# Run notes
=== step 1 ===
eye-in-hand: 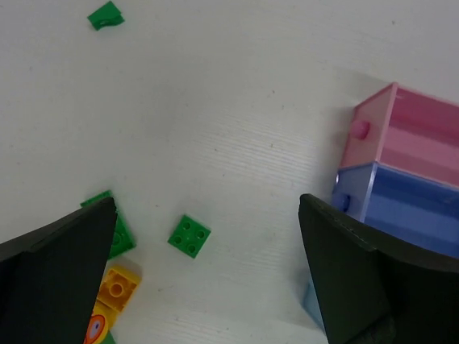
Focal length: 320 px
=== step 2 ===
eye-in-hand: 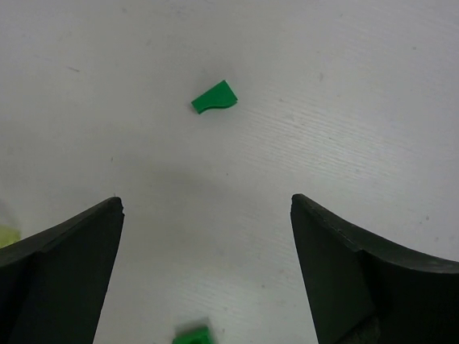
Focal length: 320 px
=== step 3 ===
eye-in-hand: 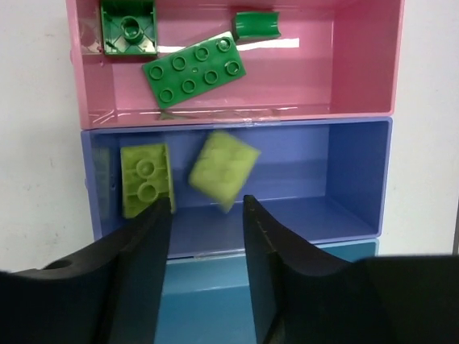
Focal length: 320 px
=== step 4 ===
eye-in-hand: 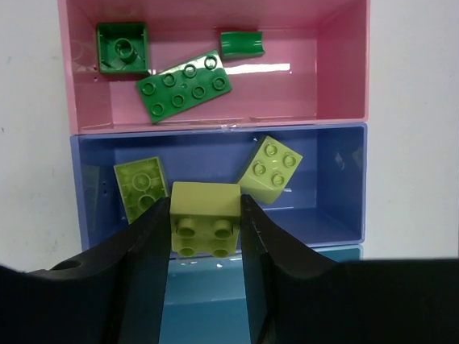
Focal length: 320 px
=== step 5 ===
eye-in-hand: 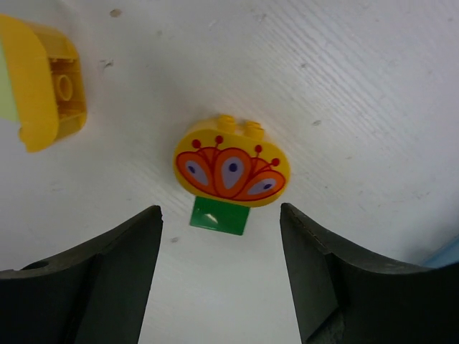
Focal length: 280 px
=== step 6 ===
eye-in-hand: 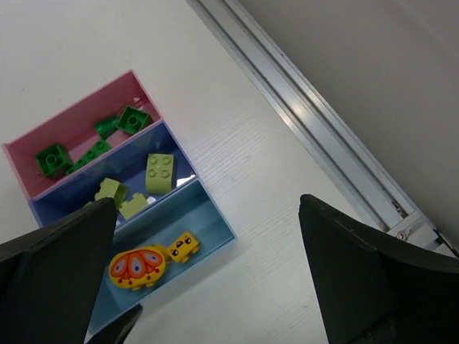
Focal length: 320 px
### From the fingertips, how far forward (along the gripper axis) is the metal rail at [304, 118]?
23.7 centimeters

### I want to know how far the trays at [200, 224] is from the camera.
38.4 centimeters

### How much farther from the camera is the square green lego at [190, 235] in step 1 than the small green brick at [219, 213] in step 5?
15.6 centimeters

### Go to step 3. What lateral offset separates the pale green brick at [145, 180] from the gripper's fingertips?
4.3 centimeters left

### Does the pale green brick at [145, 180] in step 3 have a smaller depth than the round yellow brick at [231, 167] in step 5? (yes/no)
No

